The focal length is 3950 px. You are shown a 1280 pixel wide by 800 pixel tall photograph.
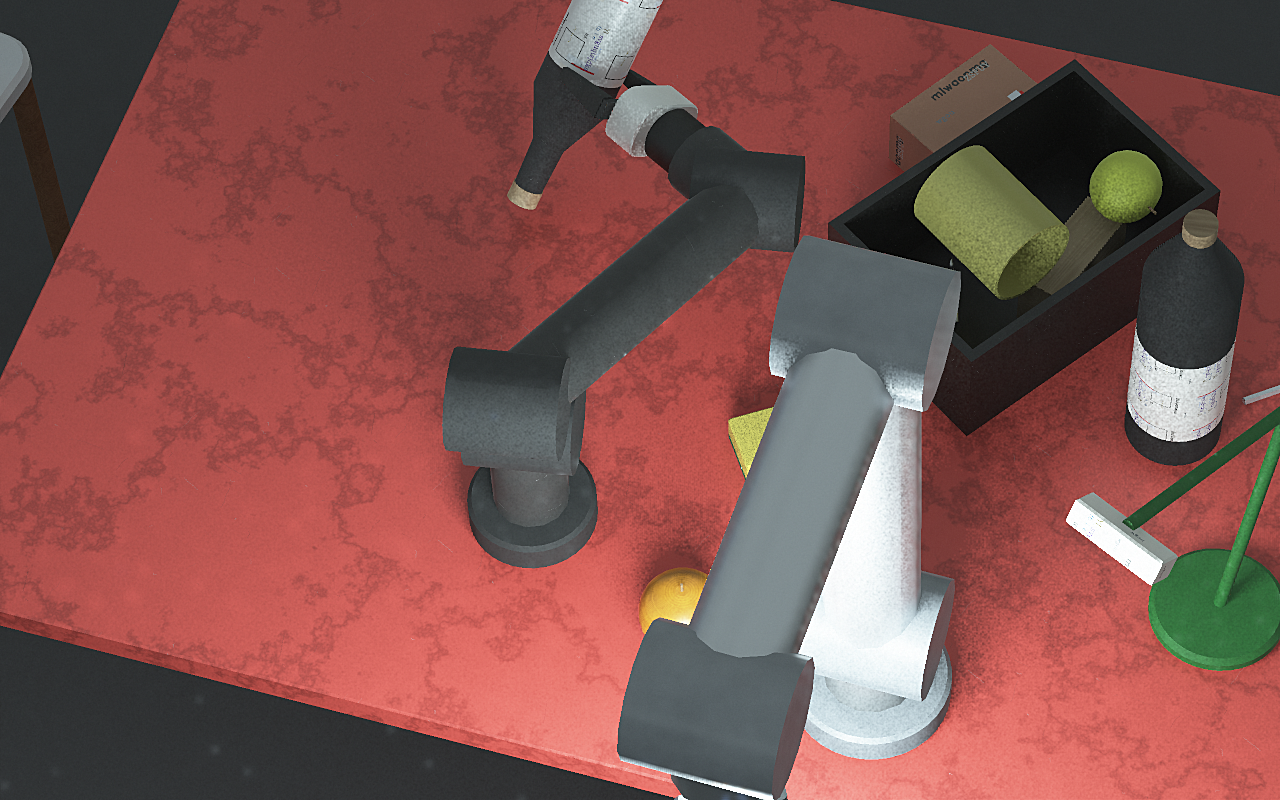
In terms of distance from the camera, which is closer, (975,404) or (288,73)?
(975,404)

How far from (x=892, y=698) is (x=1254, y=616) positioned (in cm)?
33.8

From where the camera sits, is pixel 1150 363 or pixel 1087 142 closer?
pixel 1150 363

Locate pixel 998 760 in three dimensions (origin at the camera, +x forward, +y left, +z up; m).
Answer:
(3.429, -0.311, -0.313)

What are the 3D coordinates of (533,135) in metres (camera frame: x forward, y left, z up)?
(3.719, 0.100, 0.249)

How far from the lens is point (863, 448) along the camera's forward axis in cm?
288.7

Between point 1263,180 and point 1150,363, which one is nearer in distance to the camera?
point 1150,363

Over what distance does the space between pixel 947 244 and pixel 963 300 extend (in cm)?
11.8

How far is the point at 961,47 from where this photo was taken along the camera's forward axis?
3.872 meters

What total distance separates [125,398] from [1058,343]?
0.864 metres

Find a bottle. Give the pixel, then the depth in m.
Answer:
(1184, 344), 3.433 m

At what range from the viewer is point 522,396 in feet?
10.832

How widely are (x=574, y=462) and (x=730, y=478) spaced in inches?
8.12

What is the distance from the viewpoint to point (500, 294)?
146.64 inches

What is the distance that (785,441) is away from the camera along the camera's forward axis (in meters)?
2.879

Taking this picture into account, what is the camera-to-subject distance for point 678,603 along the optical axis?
3.445 meters

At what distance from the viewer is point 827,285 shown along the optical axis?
2.888m

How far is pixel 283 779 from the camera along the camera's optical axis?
170.91 inches
